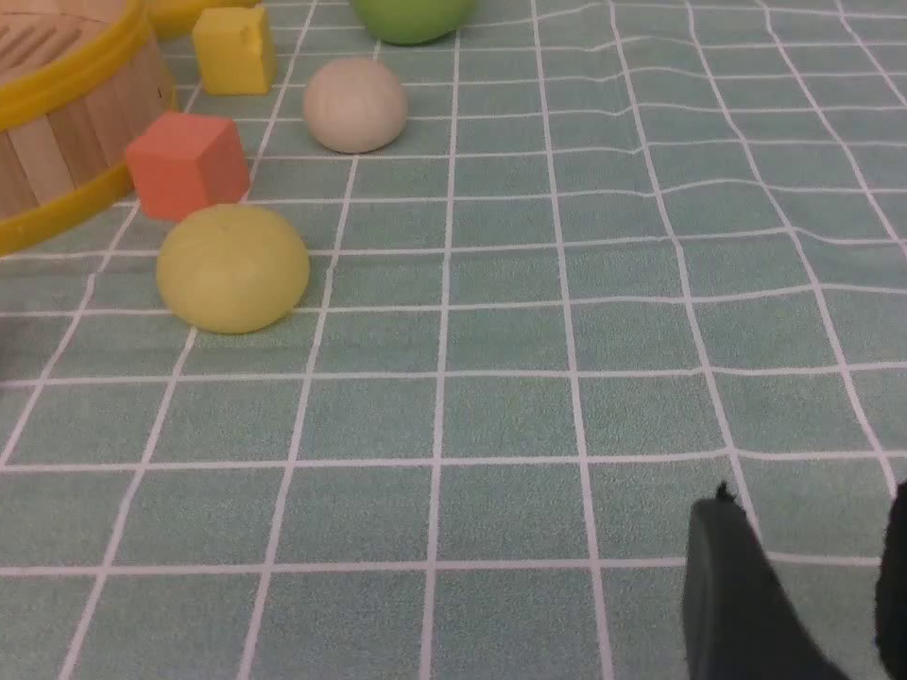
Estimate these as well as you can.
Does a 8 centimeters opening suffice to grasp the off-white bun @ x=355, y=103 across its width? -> yep
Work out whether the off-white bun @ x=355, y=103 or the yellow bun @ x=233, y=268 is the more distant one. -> off-white bun
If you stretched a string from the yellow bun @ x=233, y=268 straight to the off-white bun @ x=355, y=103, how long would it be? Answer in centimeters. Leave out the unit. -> 13.5
